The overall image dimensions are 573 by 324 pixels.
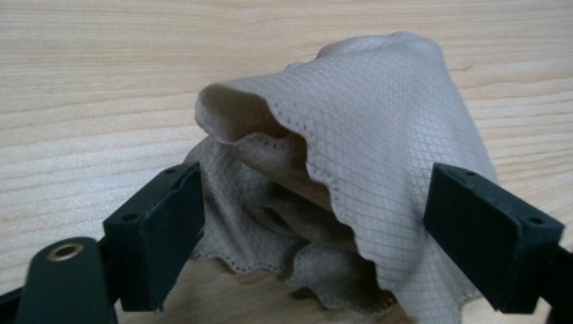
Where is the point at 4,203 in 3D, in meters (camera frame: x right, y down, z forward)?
(-0.097, 0.014, 0.101)

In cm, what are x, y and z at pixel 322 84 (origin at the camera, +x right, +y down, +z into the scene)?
(0.9, -2.0, 7.6)

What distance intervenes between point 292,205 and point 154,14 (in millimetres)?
143

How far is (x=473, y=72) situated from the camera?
194 mm

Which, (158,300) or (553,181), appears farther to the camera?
(553,181)

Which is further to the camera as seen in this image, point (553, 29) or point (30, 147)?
point (553, 29)

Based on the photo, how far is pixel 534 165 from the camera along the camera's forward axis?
161 mm

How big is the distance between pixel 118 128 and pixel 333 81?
0.310 ft

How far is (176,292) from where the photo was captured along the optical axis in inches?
3.83

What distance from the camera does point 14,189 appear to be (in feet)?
0.339

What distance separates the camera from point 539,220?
0.060m

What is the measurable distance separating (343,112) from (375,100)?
21 mm

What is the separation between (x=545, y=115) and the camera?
0.185m

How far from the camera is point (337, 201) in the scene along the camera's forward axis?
0.220 feet

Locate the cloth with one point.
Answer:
(358, 155)

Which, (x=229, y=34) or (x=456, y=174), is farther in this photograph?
(x=229, y=34)

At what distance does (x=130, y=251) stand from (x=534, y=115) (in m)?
0.230

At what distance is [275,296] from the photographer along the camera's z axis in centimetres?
10.3
